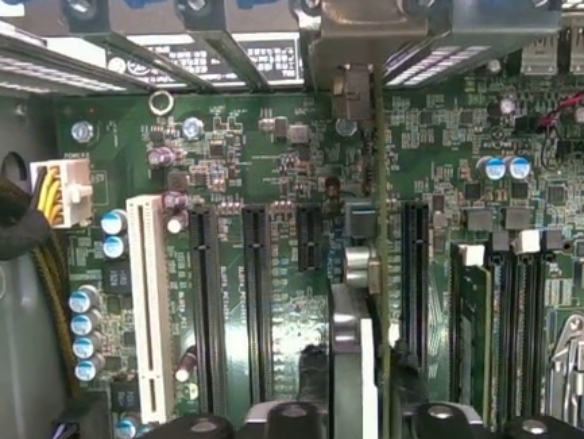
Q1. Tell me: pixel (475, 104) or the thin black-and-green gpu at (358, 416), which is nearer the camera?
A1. the thin black-and-green gpu at (358, 416)

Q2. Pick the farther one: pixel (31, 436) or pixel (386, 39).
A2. pixel (31, 436)

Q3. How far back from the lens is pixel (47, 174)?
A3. 18.3 centimetres

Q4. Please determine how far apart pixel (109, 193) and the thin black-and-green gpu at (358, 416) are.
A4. 12.6 centimetres

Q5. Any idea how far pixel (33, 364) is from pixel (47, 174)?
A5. 7.1 centimetres

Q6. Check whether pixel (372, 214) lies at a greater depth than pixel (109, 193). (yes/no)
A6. no

